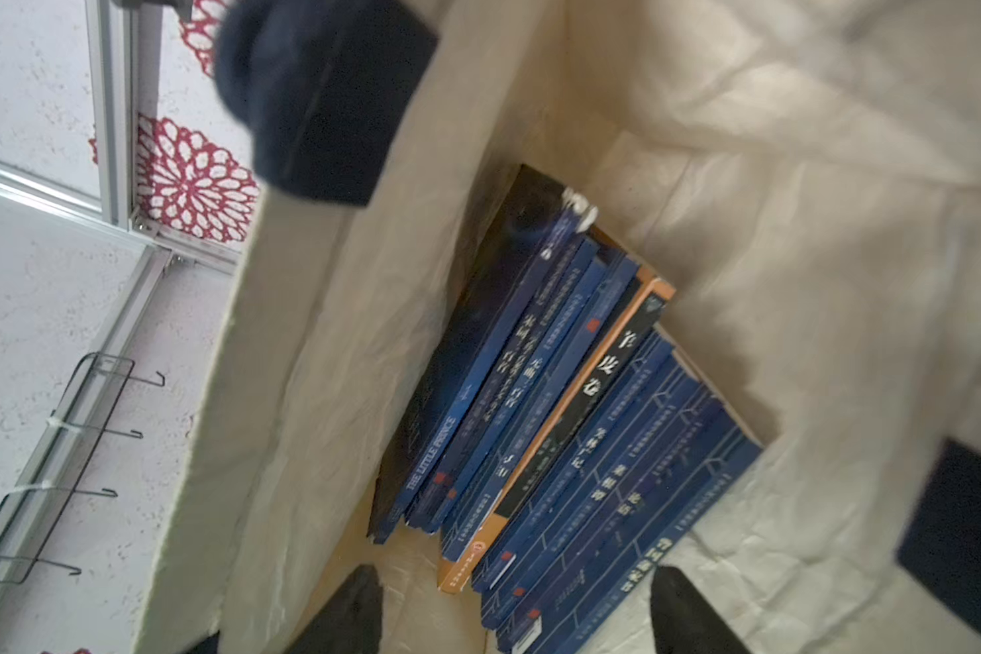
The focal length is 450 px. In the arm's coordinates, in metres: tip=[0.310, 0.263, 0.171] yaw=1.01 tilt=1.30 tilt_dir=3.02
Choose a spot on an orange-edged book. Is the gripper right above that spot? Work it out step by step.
Orange-edged book: pixel (464, 568)
Going straight down, the gripper lands at: (866, 626)
Offset right in the picture ≈ -0.164 m
Offset up in the picture ≈ 0.030 m
Picture right, in the arm's axes = (cos(yaw), sin(yaw)) = (cos(1.01), sin(1.01)) = (0.532, 0.847)
Picture up, in the arm's axes = (-sin(yaw), cos(yaw)) = (-0.847, 0.532)
Move = offset right × picture right + offset up × picture up = -0.164 × (0.532, 0.847) + 0.030 × (-0.847, 0.532) = (-0.113, -0.123) m
New position = tip + move = (0.310, 0.263) + (-0.113, -0.123) = (0.197, 0.140) m
Distance to move = √((-0.113)² + (-0.123)²) = 0.167 m
Lined up (within 0.02 m)? 0.167 ≥ 0.02, so no
